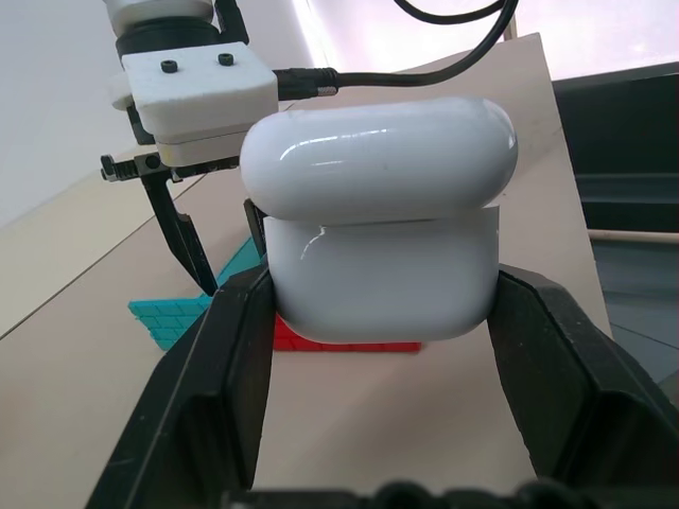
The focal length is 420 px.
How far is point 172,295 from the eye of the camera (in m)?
0.267

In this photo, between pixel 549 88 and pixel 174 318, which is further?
pixel 549 88

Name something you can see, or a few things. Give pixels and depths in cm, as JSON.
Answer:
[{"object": "case", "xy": [377, 233], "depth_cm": 8.2}]

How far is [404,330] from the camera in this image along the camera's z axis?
3.40 inches

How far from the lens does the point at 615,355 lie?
0.062 metres

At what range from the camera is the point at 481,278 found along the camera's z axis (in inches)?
3.31

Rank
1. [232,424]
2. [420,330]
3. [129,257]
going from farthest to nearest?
[129,257] > [420,330] > [232,424]

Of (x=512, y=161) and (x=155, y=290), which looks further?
(x=155, y=290)

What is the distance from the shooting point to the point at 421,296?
8.4 centimetres

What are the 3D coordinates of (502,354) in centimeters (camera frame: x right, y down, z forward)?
(3.4, 2.1, 8.8)

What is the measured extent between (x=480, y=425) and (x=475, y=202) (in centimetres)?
7.6

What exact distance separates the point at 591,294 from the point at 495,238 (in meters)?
0.091

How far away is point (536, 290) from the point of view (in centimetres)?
7.6

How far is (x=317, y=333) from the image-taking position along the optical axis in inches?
3.50

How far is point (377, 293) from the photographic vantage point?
85 millimetres

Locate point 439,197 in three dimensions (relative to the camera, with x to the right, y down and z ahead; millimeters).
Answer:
(17, -10, 72)

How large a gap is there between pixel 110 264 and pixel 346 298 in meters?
0.332
